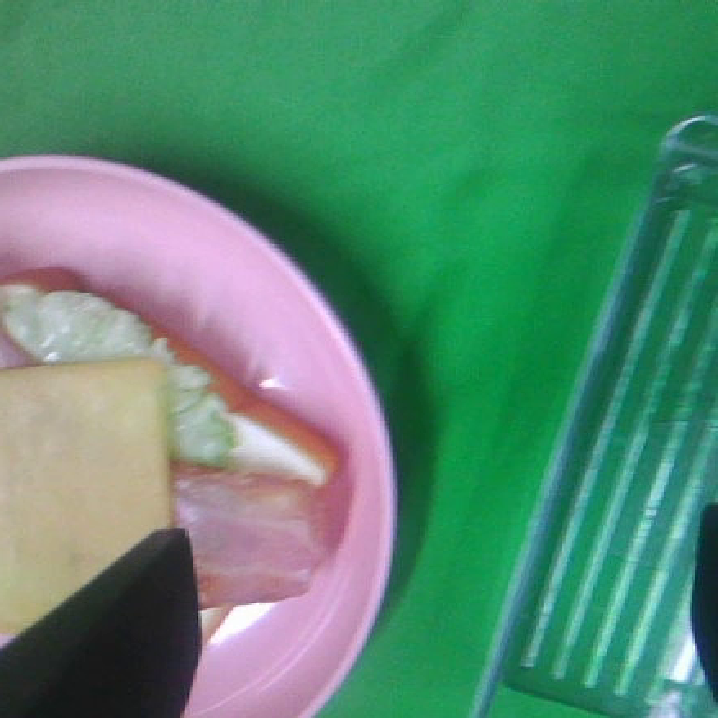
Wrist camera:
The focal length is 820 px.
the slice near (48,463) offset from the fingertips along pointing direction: 13.3 centimetres
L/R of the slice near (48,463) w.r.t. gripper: Left
